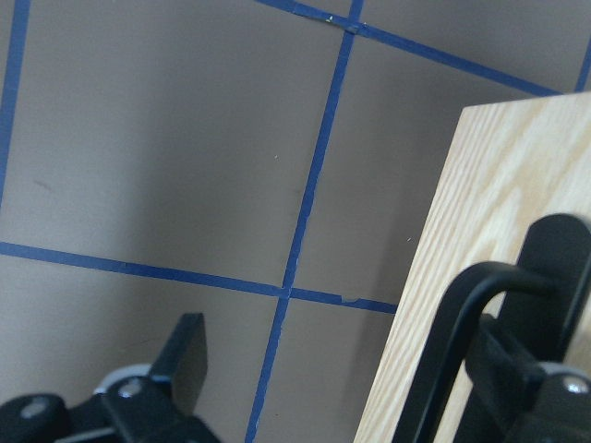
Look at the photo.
Could you work out the distance between the point at (576, 37) and the point at (373, 98), in inches?
About 8 in.

hey which is further back, the point at (78, 198) or the point at (576, 37)
The point at (576, 37).

Between the point at (78, 198) and the point at (473, 215), what's the distance, in inches?
About 11 in.

Camera-to-point at (473, 215) range, in inches?
About 9 in.

please estimate depth for the point at (229, 45)
In inches, please.
About 14 in.

The point at (21, 182) from the point at (229, 45), distance, in inches?
About 8 in.

Compute the depth of the point at (355, 116) in camera coordinates. In inches, please.
About 15 in.

Less than 7 in between the lens and the point at (373, 98)? Yes or no?
No.

